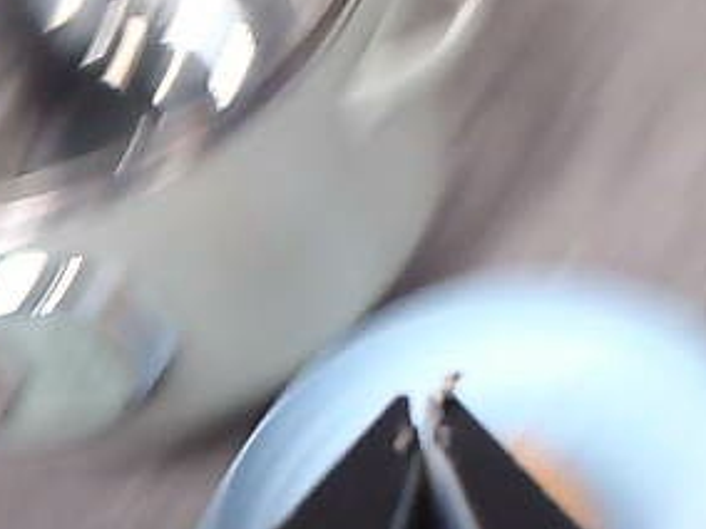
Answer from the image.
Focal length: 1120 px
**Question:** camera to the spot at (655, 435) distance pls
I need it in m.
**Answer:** 0.379

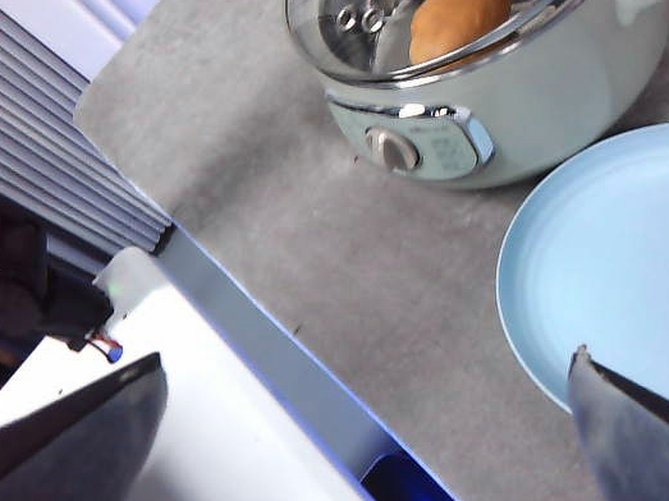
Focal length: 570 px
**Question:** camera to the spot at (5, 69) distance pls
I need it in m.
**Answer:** 1.327

